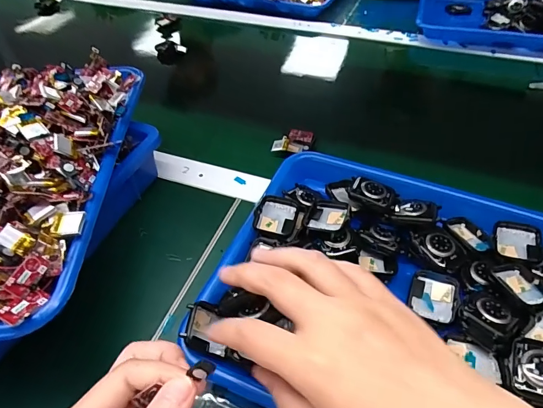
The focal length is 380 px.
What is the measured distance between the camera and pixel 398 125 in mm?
1135

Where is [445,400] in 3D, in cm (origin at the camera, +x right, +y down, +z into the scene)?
(7.3, 8.3, 16.2)

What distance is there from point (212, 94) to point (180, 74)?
19.6 centimetres

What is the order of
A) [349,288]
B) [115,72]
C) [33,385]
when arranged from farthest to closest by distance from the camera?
[115,72] → [33,385] → [349,288]

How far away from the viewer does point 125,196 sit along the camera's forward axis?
0.39 metres

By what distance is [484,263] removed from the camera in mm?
328

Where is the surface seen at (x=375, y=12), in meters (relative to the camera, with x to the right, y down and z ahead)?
(0.203, -0.375, 0.754)

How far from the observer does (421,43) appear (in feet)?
2.21

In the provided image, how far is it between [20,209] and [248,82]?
146.6 centimetres

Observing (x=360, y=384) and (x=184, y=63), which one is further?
(x=184, y=63)

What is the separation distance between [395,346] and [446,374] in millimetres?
23

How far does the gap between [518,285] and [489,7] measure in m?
0.63

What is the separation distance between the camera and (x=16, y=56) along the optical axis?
1.19 m

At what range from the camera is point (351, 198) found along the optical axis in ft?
1.22

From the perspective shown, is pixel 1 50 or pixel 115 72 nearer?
pixel 115 72

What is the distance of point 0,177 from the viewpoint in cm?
29.2

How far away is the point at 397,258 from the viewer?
33.9cm

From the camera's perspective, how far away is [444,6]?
2.413ft

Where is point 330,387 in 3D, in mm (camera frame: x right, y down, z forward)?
(26, 81, 171)

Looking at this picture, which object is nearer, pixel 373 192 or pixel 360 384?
pixel 360 384

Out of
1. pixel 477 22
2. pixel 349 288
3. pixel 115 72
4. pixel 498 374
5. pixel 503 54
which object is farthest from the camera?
pixel 477 22

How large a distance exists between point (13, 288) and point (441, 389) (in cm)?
24.1

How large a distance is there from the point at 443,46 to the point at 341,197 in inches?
17.88
